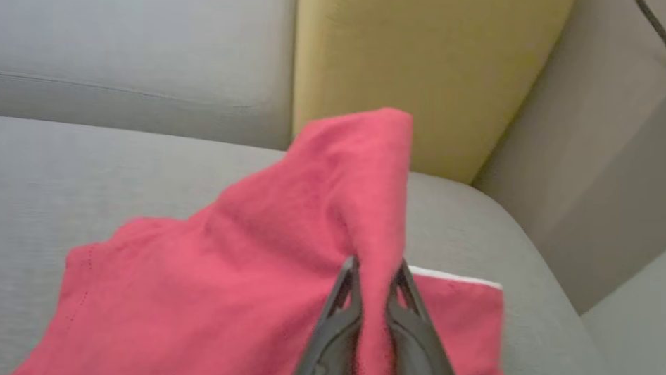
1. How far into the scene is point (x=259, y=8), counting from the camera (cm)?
71.9
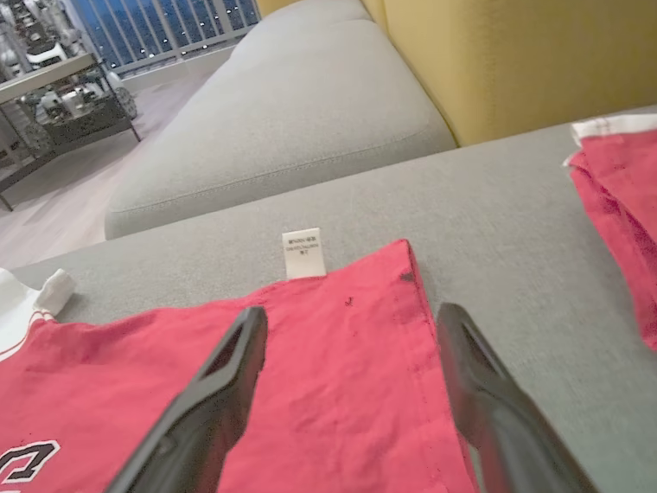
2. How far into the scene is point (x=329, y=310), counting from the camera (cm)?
25.7
